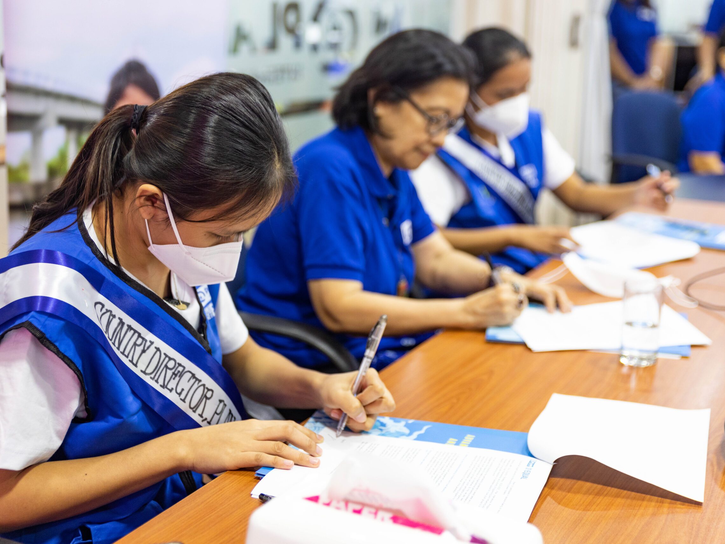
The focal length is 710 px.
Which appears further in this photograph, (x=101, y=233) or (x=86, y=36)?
(x=86, y=36)

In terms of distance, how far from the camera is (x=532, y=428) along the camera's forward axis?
1060mm

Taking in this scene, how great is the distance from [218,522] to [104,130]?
596mm

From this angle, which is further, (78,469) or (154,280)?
(154,280)

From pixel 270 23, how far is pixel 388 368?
172 centimetres

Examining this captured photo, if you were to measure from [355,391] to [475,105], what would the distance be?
4.53ft

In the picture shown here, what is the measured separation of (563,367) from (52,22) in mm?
1489

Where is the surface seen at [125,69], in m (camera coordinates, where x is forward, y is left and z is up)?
(2.06, 0.69, 0.59)

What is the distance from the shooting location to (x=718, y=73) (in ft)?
11.2

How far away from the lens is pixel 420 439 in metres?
1.08

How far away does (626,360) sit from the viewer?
139 cm

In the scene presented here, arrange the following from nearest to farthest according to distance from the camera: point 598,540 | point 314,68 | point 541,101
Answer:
point 598,540 < point 314,68 < point 541,101

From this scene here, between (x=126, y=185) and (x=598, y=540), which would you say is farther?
(x=126, y=185)

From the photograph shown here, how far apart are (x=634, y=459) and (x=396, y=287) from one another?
92 cm

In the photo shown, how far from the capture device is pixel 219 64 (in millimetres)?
2409

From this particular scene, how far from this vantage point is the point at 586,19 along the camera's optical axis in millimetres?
3886

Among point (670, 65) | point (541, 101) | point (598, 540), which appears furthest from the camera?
point (670, 65)

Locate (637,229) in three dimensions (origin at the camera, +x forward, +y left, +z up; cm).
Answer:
(224, -86, 13)

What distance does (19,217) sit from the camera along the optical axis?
1.79 metres

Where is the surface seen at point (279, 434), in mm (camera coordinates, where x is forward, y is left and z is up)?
(1011, 119, -231)

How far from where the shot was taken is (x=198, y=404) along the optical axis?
1.15m

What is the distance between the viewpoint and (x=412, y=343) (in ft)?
6.01

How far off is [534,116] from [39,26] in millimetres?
1587
